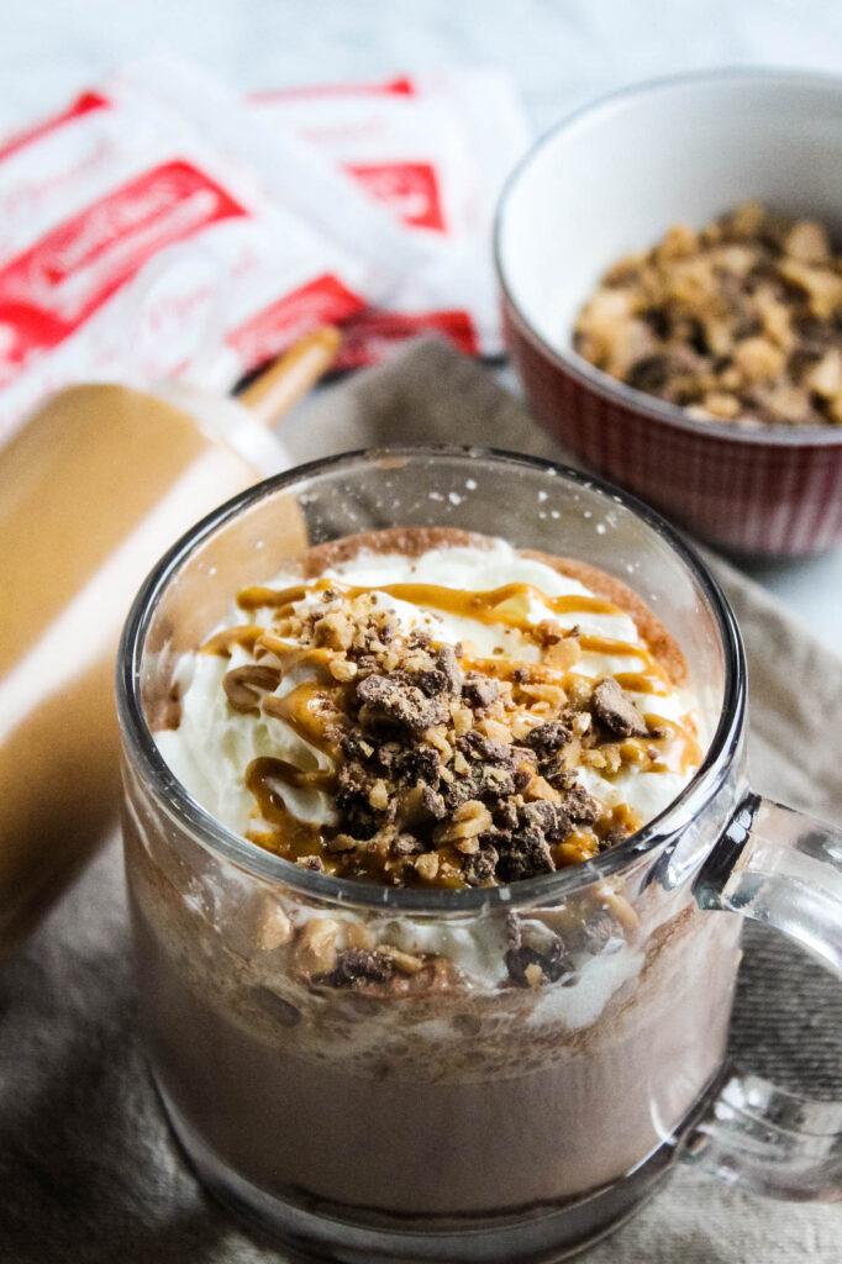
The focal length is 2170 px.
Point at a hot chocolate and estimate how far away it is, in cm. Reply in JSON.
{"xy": [429, 801], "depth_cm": 26.5}
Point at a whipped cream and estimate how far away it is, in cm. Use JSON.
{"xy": [456, 567], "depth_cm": 31.3}
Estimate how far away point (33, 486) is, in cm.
35.5
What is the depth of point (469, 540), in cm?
32.5
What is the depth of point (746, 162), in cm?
46.7
